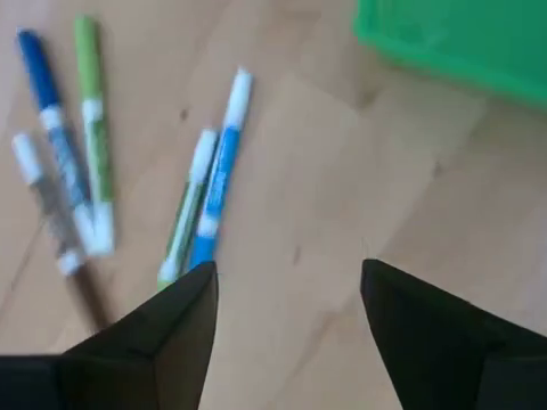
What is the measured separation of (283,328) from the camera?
20.7cm

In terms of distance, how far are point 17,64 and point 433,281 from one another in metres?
0.260

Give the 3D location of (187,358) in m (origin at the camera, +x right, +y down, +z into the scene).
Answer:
(-0.018, 0.032, 0.075)

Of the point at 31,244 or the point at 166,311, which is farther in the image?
the point at 31,244

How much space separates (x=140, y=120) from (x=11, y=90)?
3.26 inches

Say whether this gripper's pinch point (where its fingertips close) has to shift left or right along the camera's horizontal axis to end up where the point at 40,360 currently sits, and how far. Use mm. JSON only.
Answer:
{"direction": "left", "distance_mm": 27}

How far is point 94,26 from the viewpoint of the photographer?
0.196 meters

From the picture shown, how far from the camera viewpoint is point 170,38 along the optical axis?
0.630ft

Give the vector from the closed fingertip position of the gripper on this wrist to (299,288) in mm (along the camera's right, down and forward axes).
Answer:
(10, 26, 93)

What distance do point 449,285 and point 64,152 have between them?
21.6 cm

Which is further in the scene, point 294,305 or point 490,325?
point 294,305

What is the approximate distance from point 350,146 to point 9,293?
229 mm

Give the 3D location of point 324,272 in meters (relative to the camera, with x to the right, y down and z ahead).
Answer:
(0.027, 0.036, 0.200)

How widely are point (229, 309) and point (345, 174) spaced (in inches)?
3.89

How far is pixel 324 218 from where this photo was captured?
0.644 ft

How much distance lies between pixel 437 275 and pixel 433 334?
0.132 meters

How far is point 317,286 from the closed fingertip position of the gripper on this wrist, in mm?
97

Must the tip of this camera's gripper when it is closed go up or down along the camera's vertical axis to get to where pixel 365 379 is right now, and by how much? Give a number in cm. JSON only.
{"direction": "down", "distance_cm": 7.7}

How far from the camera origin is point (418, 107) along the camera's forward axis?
0.183 meters

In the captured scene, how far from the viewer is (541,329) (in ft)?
0.625

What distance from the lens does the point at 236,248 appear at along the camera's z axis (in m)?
0.204

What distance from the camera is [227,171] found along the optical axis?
0.638ft

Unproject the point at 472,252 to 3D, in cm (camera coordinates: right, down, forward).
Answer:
(9.9, 2.4, 18.9)

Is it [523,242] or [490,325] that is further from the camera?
[523,242]

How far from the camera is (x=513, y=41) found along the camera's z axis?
0.174m
